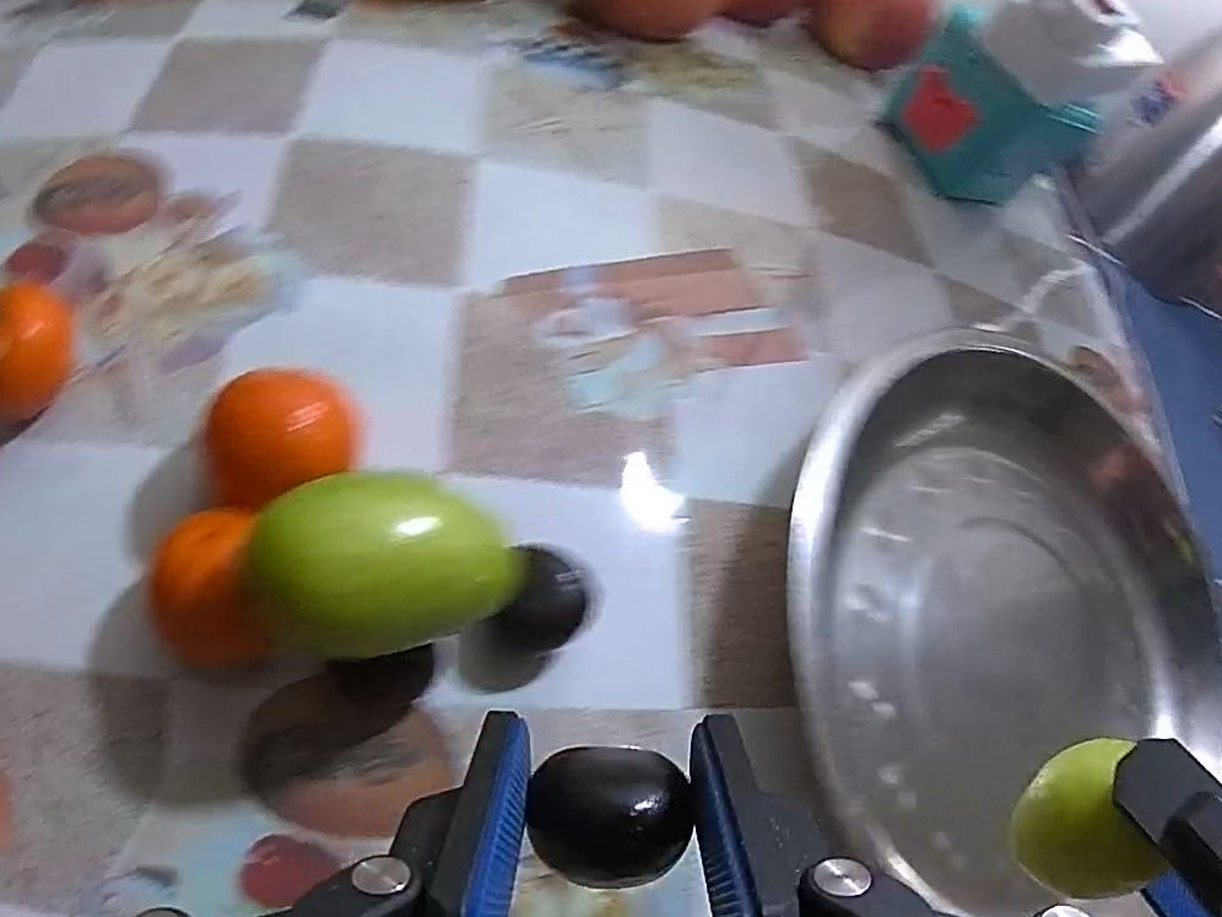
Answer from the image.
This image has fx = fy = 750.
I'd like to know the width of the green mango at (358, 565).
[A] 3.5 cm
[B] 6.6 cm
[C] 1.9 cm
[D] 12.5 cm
A
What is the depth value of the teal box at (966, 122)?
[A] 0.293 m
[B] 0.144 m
A
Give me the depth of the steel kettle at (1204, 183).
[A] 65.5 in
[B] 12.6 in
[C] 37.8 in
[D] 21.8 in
B
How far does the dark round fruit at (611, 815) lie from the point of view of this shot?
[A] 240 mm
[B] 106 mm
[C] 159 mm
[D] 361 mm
B
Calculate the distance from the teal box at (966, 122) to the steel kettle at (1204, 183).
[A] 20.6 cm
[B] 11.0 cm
A
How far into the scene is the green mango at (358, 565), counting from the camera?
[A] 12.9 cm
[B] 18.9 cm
A
